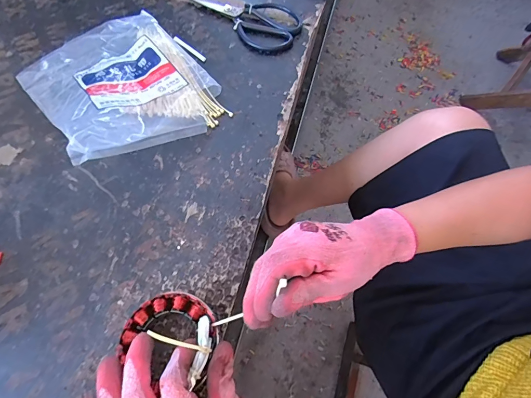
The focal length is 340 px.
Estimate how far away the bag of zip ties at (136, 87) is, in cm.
44.2
